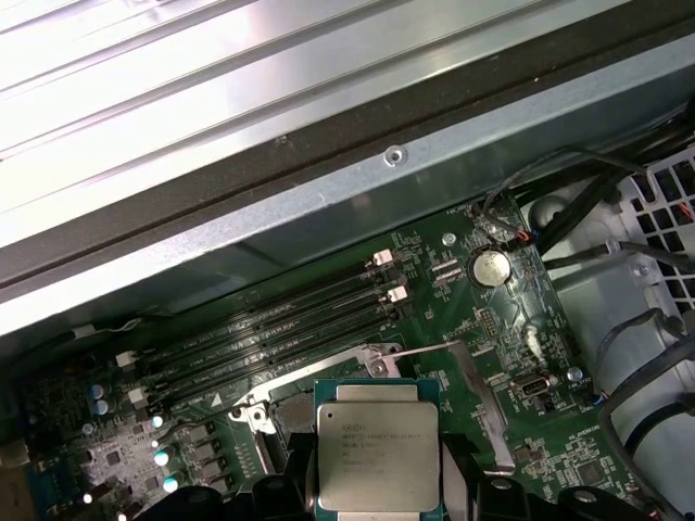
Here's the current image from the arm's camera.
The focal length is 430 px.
So how far is the surface at (154, 41) from the surface at (281, 426)? Use a full sentence.
Taking depth into account, the surface at (154, 41) and the surface at (281, 426) are 0.253 m apart.
What's the distance to the surface at (482, 102) from the camera position? Use a full sentence.
The camera is separated from the surface at (482, 102) by 0.095 m.
whats closer to the camera the surface at (368, 453) or the surface at (154, 41)
Use a full sentence.
In the comparison between the surface at (368, 453) and the surface at (154, 41), the closer to the camera is the surface at (368, 453).
